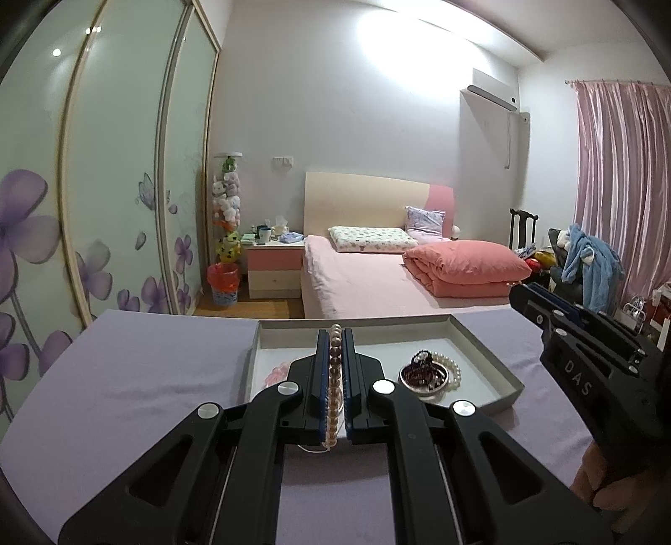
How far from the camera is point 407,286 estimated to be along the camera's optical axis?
1370mm

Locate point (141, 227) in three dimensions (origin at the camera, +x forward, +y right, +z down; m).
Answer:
(1.008, -0.959, -0.227)

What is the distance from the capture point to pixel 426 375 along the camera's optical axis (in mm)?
298

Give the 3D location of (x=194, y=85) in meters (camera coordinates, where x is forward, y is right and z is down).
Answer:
(1.262, -0.987, -1.320)

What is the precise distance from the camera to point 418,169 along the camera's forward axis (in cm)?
221.4

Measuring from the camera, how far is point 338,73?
1787mm

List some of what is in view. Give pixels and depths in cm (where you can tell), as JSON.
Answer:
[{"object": "grey tray", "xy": [495, 360], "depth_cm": 29.6}, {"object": "pink bed", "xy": [368, 276], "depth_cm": 145.7}, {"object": "dark bead bracelet", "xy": [420, 369]}, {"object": "pale pink bead bracelet", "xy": [274, 375]}, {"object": "lilac-covered table", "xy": [147, 377], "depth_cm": 25.0}, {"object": "white pearl strand", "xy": [450, 369]}]

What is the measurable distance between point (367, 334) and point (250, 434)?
34.5 cm

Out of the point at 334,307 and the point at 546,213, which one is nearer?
the point at 334,307

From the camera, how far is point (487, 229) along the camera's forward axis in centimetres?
256.6

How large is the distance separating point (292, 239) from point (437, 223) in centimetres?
131.6

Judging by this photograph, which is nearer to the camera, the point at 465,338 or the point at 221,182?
the point at 465,338

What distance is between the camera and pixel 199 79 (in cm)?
130.8

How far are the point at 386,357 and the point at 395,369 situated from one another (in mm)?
27

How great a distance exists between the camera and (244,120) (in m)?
1.806

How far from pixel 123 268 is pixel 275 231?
1.290 meters

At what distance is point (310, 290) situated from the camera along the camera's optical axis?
4.956ft

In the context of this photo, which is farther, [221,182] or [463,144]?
[463,144]
